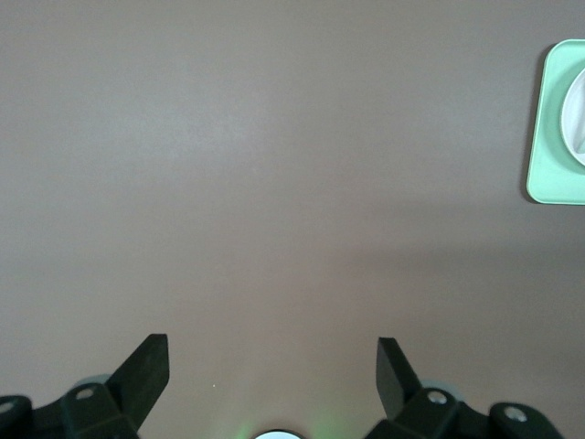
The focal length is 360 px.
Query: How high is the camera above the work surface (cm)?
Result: The camera is at 63.0 cm.
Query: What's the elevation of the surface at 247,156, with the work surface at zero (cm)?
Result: Its height is 0.0 cm.
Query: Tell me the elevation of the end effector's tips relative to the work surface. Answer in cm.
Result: The drop is 47.8 cm.
